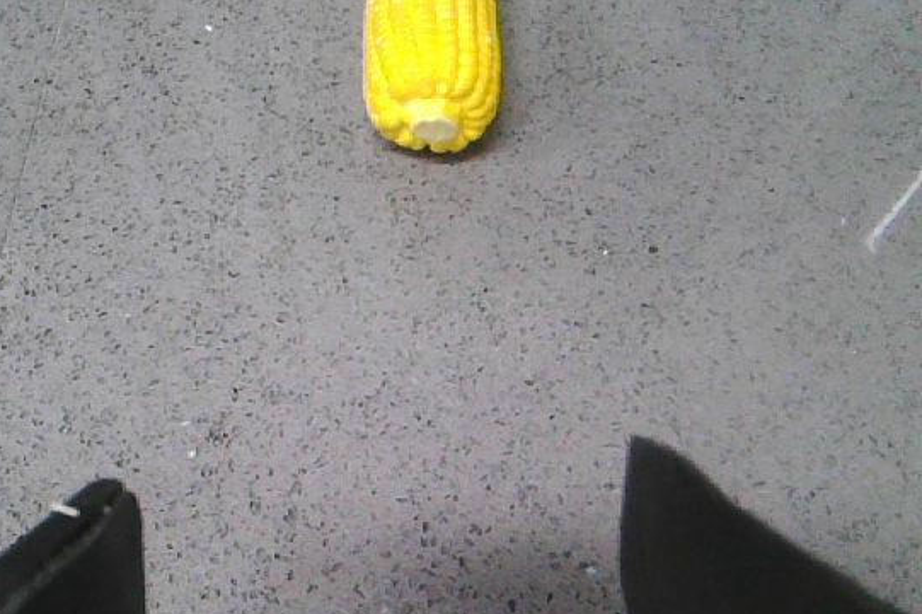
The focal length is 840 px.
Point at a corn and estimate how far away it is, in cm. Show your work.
Location: (432, 12)
Endpoints: (365, 33), (498, 33)
Size in the image = 498 − 365 = 133 px
Real size ≈ 4.9 cm
Depth = focal length × real size / size in the image = 840 × 4.9 / 133 = 30.9 cm
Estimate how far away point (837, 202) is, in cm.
32.0
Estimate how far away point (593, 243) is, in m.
0.31
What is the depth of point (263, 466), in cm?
26.7
